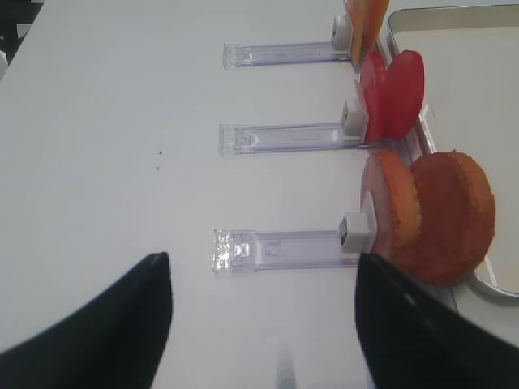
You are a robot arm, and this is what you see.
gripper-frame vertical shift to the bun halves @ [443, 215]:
58 millimetres down.
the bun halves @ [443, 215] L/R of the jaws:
Right.
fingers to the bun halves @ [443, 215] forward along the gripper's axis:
146 millimetres.
